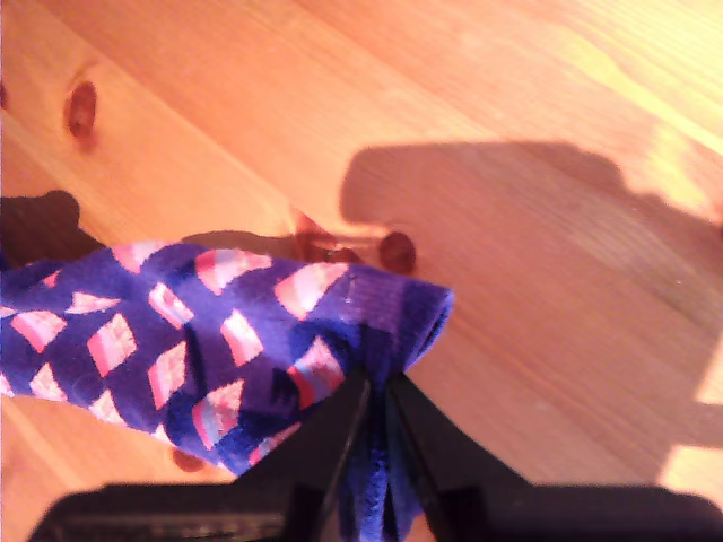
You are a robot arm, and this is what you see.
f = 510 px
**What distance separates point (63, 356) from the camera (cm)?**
19.4

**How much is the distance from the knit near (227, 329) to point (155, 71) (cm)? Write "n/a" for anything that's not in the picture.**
11.6

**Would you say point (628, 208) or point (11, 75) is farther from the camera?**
point (11, 75)

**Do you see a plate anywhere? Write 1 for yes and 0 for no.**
0

